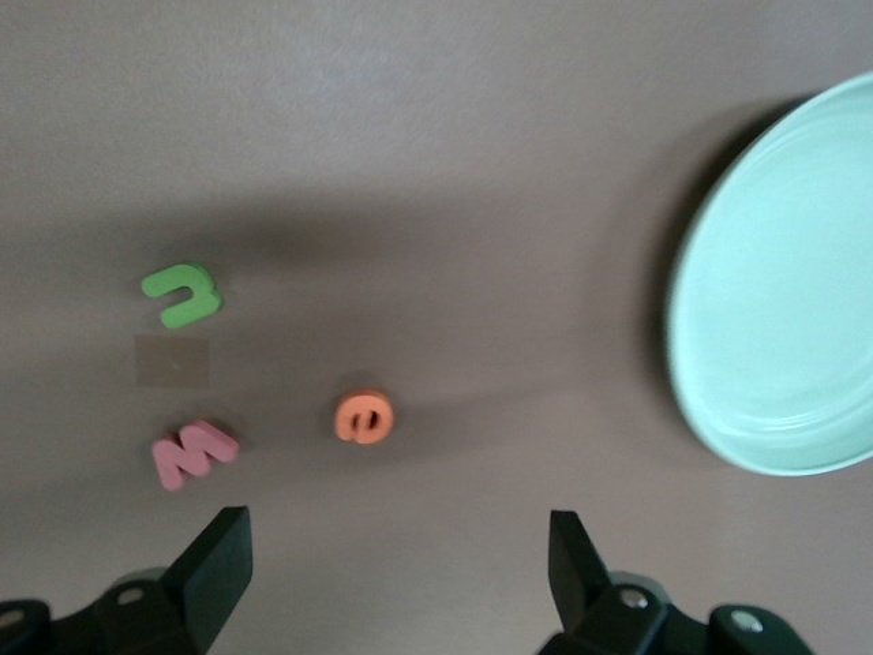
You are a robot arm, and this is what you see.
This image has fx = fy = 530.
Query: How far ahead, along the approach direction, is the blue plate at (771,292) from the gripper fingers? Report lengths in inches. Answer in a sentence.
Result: Along the gripper's pointing direction, the blue plate at (771,292) lies ahead of the fingertips by 4.2 in.
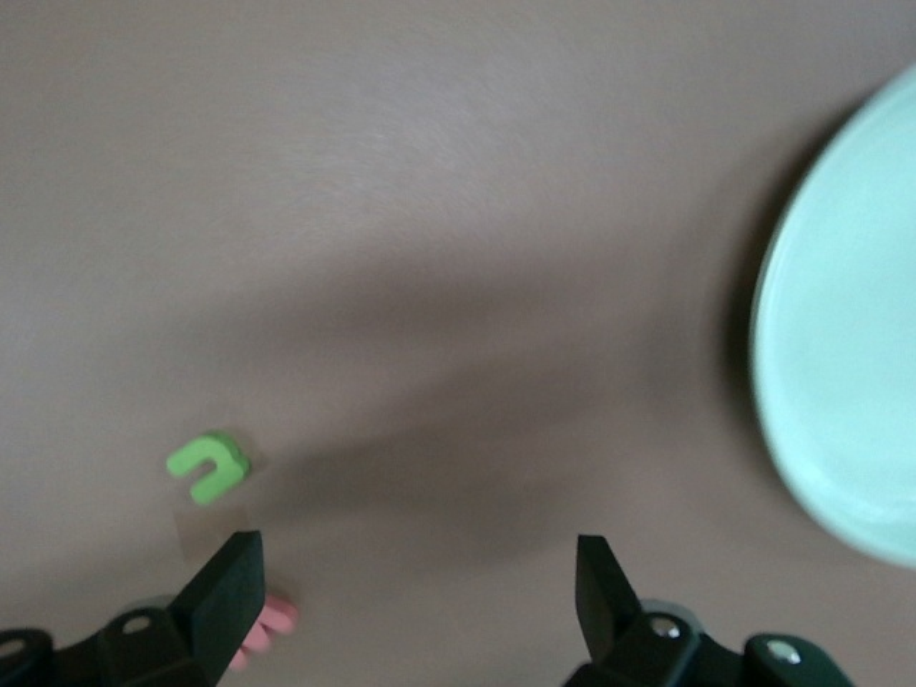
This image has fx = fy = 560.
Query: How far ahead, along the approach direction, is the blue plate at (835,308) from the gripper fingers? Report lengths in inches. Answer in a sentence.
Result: Along the gripper's pointing direction, the blue plate at (835,308) lies ahead of the fingertips by 2.3 in.
